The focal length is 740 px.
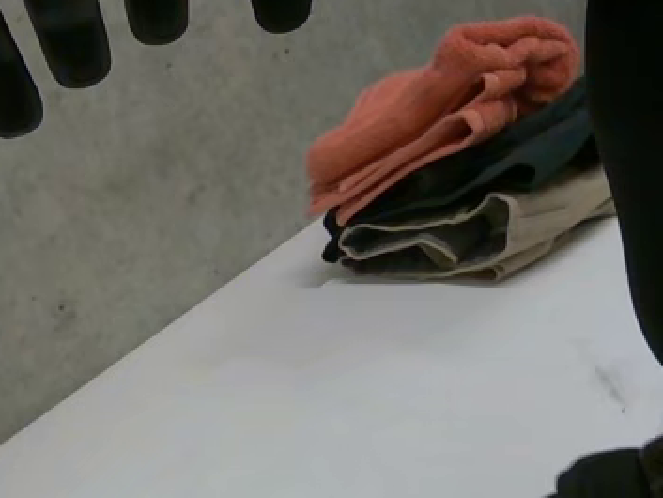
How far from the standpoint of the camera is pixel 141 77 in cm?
79.3

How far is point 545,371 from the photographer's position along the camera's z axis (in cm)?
43.0

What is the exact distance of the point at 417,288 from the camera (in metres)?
0.613

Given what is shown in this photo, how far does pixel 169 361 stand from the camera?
0.676 meters

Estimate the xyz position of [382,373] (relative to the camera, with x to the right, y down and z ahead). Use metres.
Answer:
(0.034, 0.084, 0.497)

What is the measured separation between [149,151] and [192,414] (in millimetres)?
349

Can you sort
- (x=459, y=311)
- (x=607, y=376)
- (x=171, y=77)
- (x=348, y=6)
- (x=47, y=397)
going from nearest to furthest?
(x=607, y=376) < (x=459, y=311) < (x=47, y=397) < (x=171, y=77) < (x=348, y=6)

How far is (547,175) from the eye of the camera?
0.528 m

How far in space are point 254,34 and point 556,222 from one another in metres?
0.516

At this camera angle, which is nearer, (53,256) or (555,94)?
(555,94)

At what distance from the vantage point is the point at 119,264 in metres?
0.755

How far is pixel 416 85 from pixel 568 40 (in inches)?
4.84

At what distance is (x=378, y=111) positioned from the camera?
0.624 meters

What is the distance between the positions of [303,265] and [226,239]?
118 millimetres

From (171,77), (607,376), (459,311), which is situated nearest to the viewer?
(607,376)

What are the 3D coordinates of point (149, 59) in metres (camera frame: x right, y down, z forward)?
(-0.197, -0.204, 0.800)

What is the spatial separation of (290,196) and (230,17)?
0.226 meters

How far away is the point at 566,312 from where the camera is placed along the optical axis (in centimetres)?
48.5

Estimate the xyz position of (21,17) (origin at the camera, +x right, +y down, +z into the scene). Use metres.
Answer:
(-0.292, -0.218, 0.692)

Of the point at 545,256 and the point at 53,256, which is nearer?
the point at 545,256

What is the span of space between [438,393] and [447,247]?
16.0 centimetres

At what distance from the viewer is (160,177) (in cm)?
80.2
